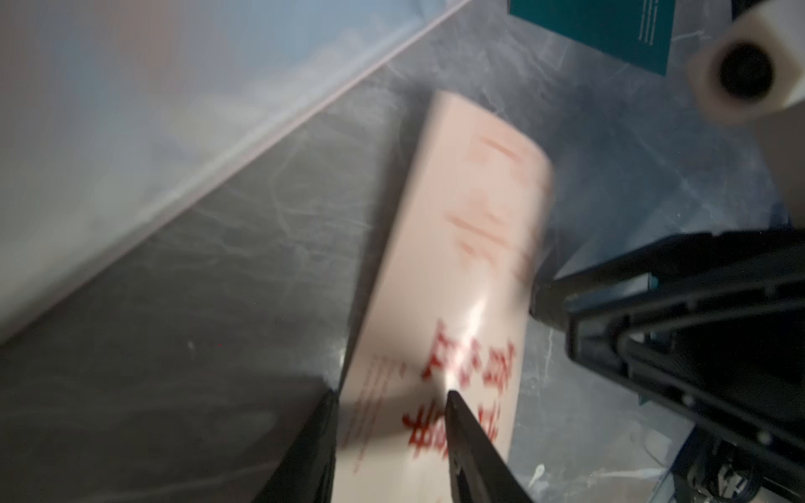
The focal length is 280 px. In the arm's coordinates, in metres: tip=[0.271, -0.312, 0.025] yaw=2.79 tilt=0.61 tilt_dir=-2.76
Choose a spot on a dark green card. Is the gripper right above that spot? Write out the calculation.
Dark green card: pixel (621, 27)
Spot straight below the gripper: (389, 400)
Gap right in the image ≈ 0.145 m
Gap up in the image ≈ 0.159 m
Image right, in the arm's axes = (cos(yaw), sin(yaw)) = (cos(2.79), sin(2.79)) = (-0.939, 0.344)
Image up, in the arm's axes = (-sin(yaw), cos(yaw)) = (-0.344, -0.939)
Move = gap right · image right + gap up · image up = 0.145 · (-0.939, 0.344) + 0.159 · (-0.344, -0.939) = (-0.191, -0.099) m
Goal = tip + move = (0.271, -0.312) + (-0.191, -0.099) = (0.080, -0.411) m
Distance to move = √((-0.191)² + (-0.099)²) = 0.215 m
Lined up (within 0.02 m)? 0.215 ≥ 0.02, so no
